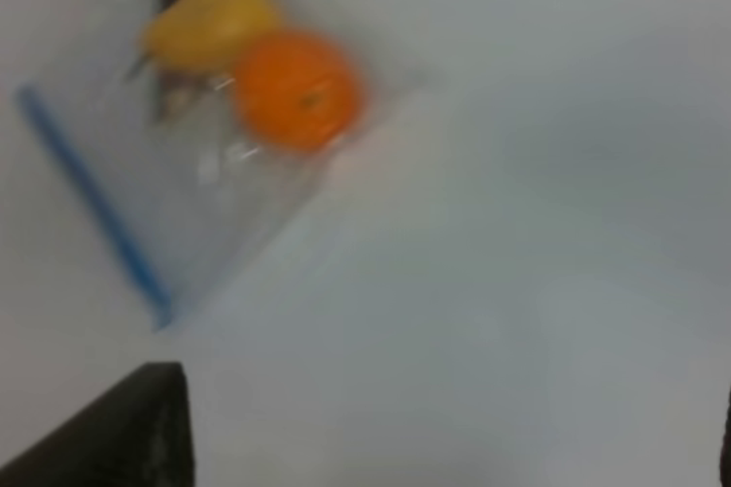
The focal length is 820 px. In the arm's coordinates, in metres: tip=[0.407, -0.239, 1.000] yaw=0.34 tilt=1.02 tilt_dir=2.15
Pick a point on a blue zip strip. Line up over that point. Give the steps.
Blue zip strip: pixel (137, 267)
Where the gripper would land: below the picture
Error right in the picture ≈ -0.284 m
Error up in the picture ≈ 0.212 m
Picture right, in the arm's axes = (cos(yaw), sin(yaw)) = (cos(0.34), sin(0.34)) = (0.943, 0.333)
Picture up, in the arm's axes = (-sin(yaw), cos(yaw)) = (-0.333, 0.943)
Move = error right × picture right + error up × picture up = -0.284 × (0.943, 0.333) + 0.212 × (-0.333, 0.943) = (-0.338, 0.105) m
Target = tip + move = (0.407, -0.239) + (-0.338, 0.105) = (0.069, -0.134) m
Distance to move = √((-0.338)² + 0.105²) = 0.354 m
Lined up before moving (within 0.02 m)? 0.354 ≥ 0.02, so no
